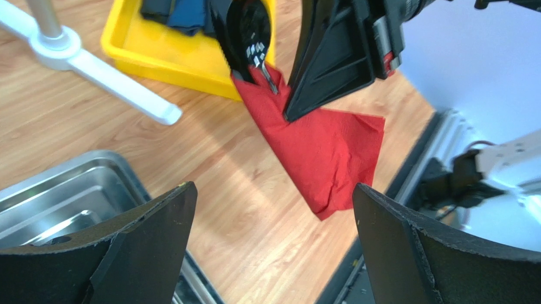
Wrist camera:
The depth of the napkin at [327, 147] is 27.1 cm.
Looking through the camera, the spot at [469, 171] is about 47.2 cm away.
Of the spot at [314, 77] and the spot at [27, 99], the lower depth value goes to the spot at [314, 77].
